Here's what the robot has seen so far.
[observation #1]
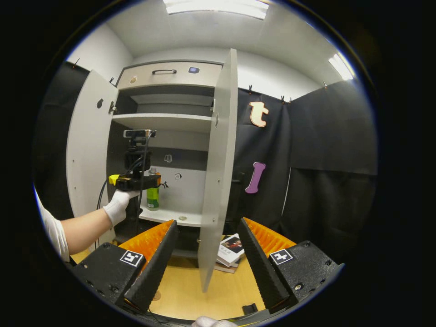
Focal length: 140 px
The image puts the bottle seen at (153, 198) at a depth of 59.0 cm.
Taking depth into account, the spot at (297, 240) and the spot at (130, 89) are 166.6 cm apart.
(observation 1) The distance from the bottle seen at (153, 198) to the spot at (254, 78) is 142.9 cm.
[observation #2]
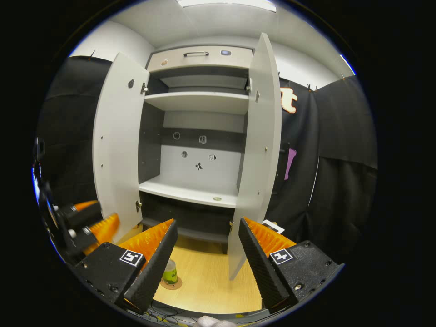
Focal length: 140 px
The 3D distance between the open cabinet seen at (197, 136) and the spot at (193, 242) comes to 67.1 cm.
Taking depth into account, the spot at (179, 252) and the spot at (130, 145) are 61.9 cm apart.
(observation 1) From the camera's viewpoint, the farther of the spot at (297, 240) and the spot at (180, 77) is the spot at (297, 240).
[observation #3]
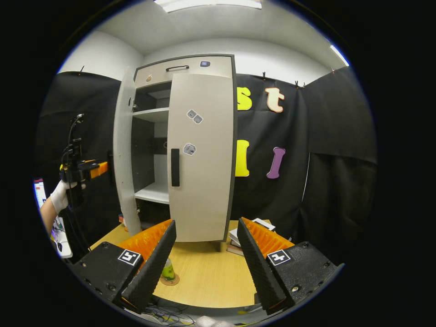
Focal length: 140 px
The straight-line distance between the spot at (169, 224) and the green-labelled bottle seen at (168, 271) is 45.4 cm.
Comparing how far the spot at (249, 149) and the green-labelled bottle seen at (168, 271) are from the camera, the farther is the spot at (249, 149).
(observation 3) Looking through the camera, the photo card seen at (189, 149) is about 47.6 cm away.
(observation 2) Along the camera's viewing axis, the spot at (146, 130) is 57.9 cm out.
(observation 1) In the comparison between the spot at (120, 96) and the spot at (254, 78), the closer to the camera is the spot at (120, 96).
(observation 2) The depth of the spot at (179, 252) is 52.6 cm.
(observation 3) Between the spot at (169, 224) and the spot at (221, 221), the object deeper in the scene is the spot at (221, 221).
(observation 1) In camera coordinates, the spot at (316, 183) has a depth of 83.5 cm.
